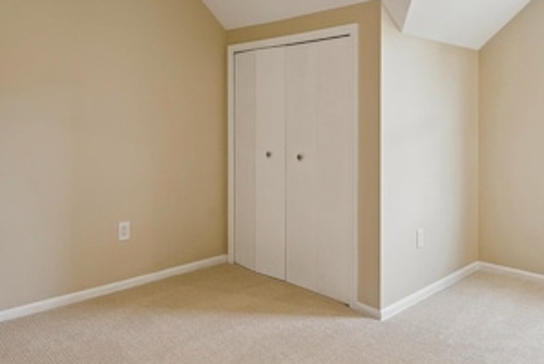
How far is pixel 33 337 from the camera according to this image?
2676 millimetres

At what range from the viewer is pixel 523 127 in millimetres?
3319

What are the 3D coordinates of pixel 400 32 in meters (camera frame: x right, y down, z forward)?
(0.83, -0.97, 2.76)

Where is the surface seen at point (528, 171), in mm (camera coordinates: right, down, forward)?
(1922, -103, 3343)

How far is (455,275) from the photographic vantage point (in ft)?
11.4

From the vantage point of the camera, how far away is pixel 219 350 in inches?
99.2

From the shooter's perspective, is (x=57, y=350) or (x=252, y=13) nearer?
(x=57, y=350)

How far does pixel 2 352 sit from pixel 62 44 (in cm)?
176

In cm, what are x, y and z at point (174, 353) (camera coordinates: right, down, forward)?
(-49, 84, 249)

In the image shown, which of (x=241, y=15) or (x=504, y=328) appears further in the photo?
(x=241, y=15)

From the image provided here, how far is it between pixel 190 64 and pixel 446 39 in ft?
6.38

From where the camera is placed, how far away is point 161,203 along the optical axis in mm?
3486

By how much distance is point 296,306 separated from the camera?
3.05 m

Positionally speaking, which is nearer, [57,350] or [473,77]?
[57,350]

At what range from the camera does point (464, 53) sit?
331 cm

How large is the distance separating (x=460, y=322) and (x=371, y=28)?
72.5 inches

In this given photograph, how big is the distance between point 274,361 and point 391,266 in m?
0.94

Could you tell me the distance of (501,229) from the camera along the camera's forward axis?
11.7ft

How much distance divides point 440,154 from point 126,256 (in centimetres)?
234

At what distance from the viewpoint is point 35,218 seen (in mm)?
2896

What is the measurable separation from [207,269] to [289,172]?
108 centimetres
